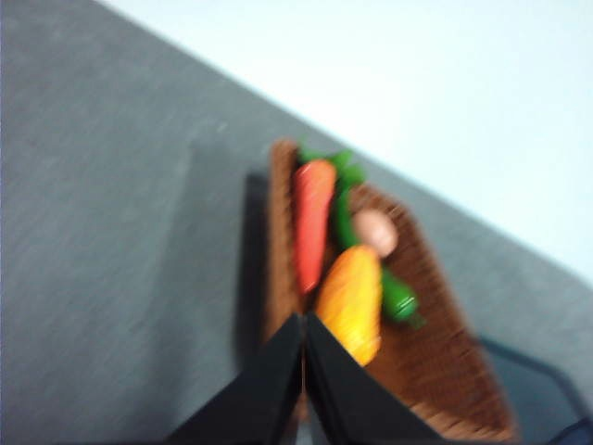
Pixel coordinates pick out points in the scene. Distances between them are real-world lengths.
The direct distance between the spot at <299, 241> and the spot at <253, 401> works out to 30.2 cm.
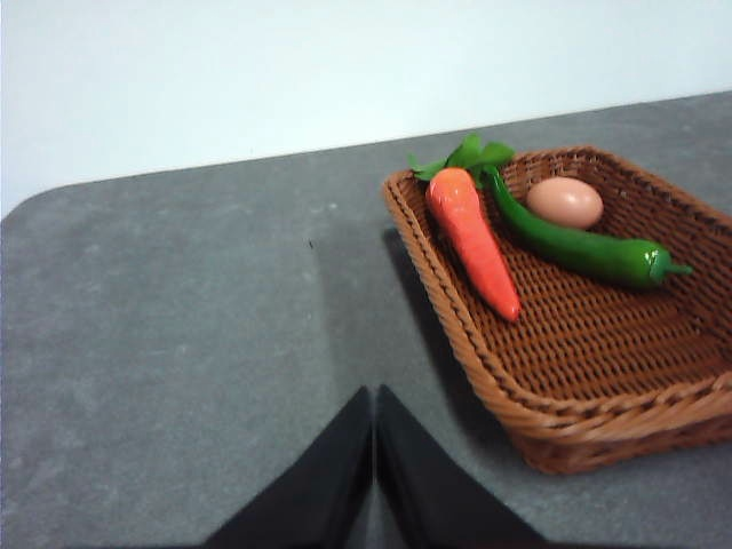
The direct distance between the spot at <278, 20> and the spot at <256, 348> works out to 47.7 cm.
